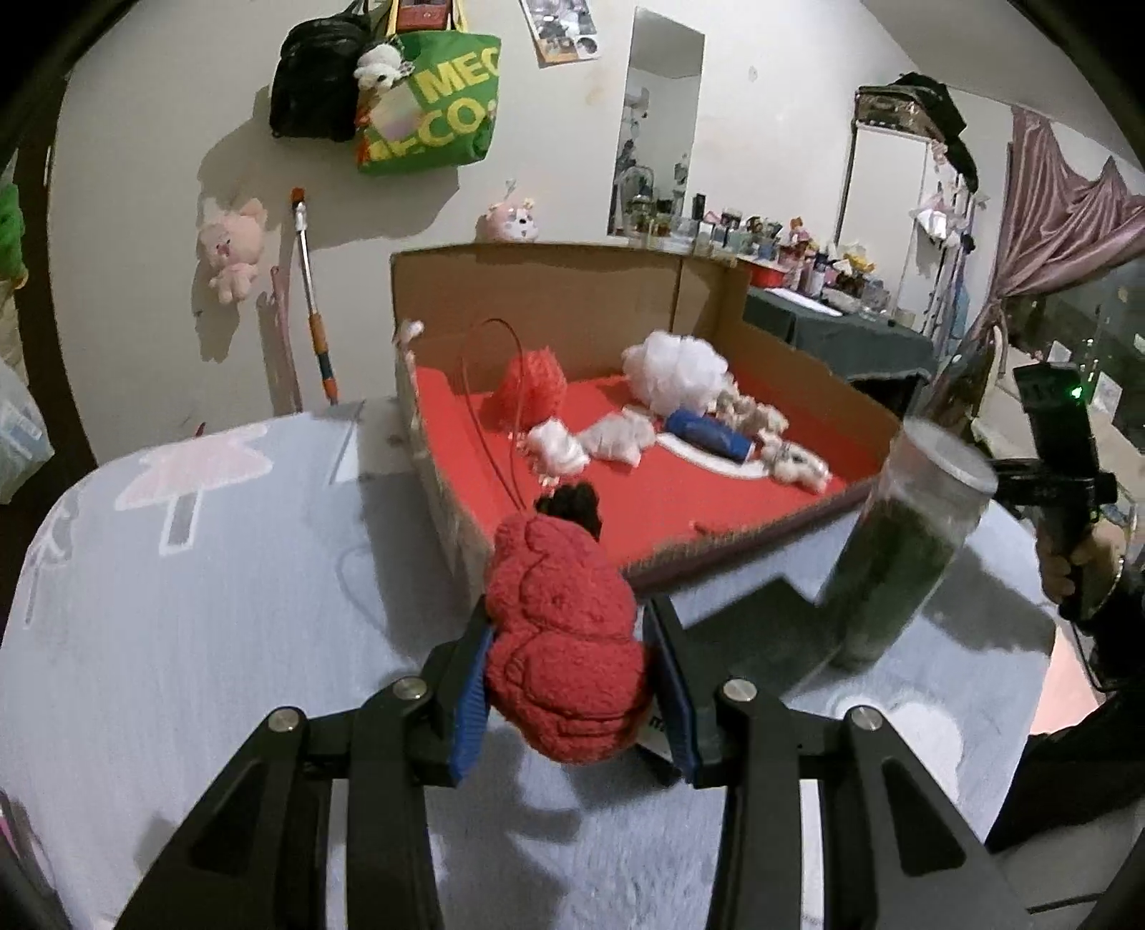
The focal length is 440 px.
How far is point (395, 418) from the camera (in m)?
0.342
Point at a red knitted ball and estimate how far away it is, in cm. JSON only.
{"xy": [546, 385], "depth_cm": 31.9}
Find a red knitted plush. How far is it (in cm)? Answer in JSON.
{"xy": [566, 673], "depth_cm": 8.6}
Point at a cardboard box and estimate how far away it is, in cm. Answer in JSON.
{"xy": [586, 302], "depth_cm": 38.3}
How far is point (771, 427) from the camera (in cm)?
34.4
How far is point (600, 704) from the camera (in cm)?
8.4
